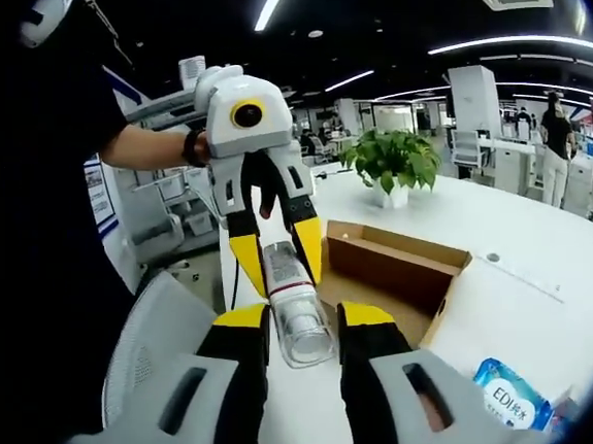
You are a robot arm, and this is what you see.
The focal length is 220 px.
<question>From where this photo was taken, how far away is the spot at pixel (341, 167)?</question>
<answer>1.66 m.</answer>
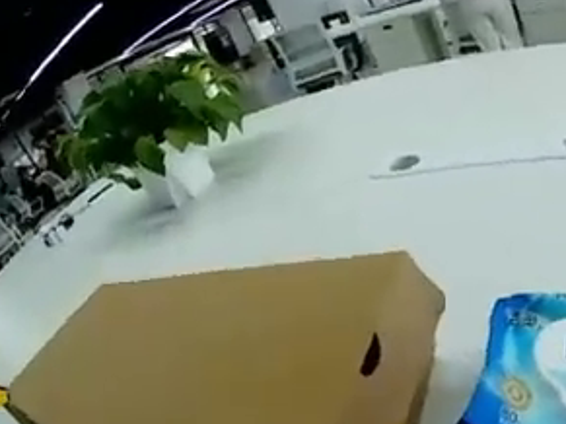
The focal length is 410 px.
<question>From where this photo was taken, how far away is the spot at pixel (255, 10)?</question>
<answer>5.68 m.</answer>
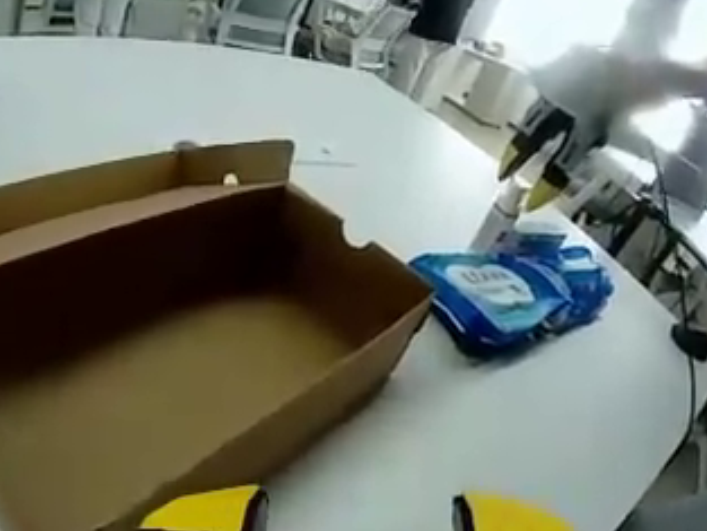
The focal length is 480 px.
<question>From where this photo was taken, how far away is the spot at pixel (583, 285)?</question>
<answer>0.53 m.</answer>
